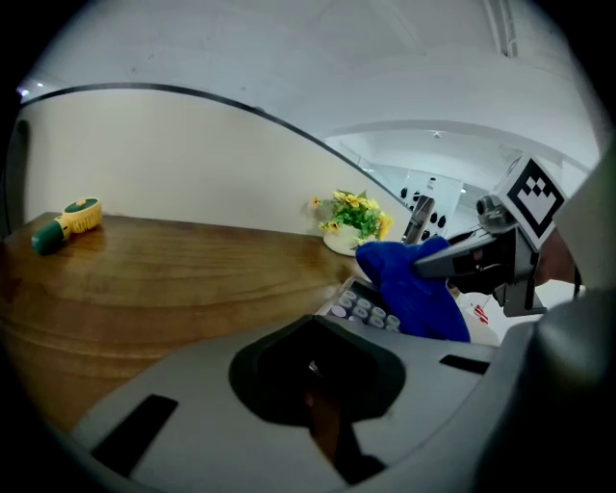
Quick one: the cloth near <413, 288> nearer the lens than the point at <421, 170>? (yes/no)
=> yes
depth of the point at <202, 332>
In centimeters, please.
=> About 9.6 cm from the camera.
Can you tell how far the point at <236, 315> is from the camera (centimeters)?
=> About 12.7 cm from the camera.
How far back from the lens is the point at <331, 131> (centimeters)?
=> Close to 233.1 cm.
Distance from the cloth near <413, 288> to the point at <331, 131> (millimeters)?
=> Estimated: 3110 mm.
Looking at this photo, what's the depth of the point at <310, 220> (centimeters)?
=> 43.8 cm.
